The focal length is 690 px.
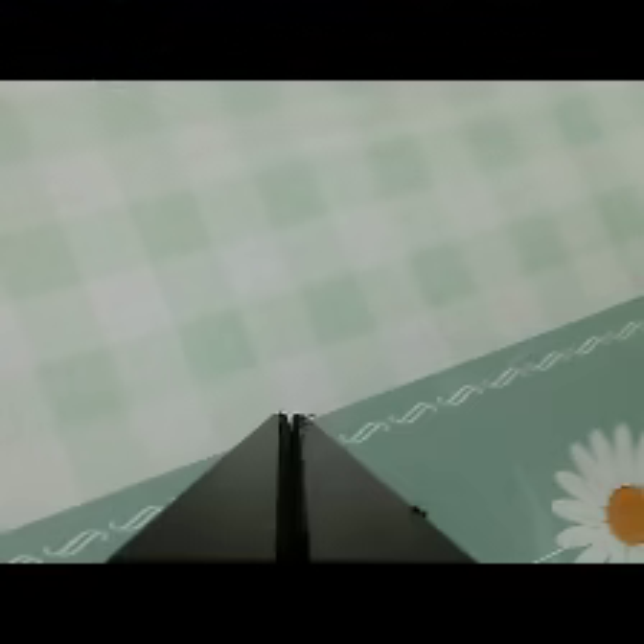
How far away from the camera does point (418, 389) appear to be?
1.404 feet

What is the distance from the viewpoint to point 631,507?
1.485 feet

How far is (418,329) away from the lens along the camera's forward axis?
0.436 m

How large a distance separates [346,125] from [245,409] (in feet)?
0.646

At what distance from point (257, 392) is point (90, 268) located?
0.384 feet

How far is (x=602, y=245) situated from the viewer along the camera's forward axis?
1.600 feet

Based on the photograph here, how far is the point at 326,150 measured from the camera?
44.2cm

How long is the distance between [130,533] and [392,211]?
251 millimetres

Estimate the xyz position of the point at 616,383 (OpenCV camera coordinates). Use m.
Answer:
(0.214, 0.034, 0.468)

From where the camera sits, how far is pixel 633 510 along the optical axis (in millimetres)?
453

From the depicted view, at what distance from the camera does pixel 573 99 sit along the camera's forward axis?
1.669 ft

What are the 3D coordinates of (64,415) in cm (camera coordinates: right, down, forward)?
(-12.6, 4.4, 36.9)

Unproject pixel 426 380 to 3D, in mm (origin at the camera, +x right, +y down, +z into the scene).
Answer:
(79, 30, 430)

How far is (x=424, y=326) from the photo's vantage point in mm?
437

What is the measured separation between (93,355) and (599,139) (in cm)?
38.9

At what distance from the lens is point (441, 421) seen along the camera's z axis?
1.405 feet

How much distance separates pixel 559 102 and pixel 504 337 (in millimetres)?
188

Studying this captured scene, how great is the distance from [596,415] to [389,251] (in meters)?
0.177
